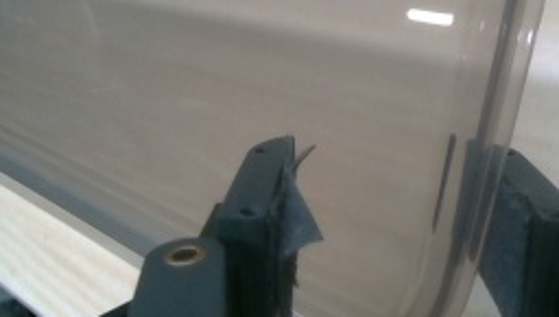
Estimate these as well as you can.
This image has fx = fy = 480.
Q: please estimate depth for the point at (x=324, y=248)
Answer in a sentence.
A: The depth of the point at (x=324, y=248) is 14.1 centimetres.
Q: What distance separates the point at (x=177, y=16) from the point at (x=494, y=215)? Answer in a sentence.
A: As the crow flies, the point at (x=177, y=16) to the point at (x=494, y=215) is 19.2 centimetres.
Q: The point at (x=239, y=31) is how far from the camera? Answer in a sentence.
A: The photo places the point at (x=239, y=31) at a depth of 21.1 centimetres.
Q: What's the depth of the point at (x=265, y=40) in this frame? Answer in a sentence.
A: The camera is separated from the point at (x=265, y=40) by 20.1 centimetres.
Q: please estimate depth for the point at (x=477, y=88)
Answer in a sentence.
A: Measured from the camera, the point at (x=477, y=88) is 14.7 centimetres away.
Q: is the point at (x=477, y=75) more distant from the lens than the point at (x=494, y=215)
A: Yes
